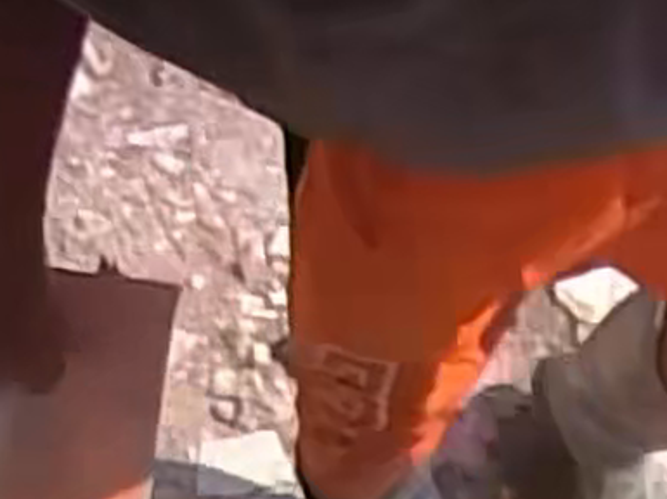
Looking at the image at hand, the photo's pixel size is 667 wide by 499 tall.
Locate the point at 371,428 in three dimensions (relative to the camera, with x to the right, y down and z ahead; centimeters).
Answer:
(2.4, 11.4, 83.7)

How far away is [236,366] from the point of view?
1.419 meters

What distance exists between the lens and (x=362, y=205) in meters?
0.696

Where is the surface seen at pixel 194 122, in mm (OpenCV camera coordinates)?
(-162, -148, 1542)

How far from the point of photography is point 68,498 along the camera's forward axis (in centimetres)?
80.0

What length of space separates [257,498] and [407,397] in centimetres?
56.6

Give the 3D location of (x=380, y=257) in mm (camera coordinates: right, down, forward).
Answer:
(24, 4, 698)

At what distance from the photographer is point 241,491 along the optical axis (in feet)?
4.481

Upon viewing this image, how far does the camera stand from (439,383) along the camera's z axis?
858 millimetres

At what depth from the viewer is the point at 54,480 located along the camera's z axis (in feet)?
2.614

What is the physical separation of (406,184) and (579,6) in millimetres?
328

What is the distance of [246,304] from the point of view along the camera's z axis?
145.7 cm

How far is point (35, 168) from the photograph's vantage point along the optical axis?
654 mm

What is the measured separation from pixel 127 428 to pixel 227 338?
63.2 cm

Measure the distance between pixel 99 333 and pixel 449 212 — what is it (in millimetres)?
231

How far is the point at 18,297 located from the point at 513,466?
797mm

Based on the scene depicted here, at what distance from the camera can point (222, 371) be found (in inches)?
55.76
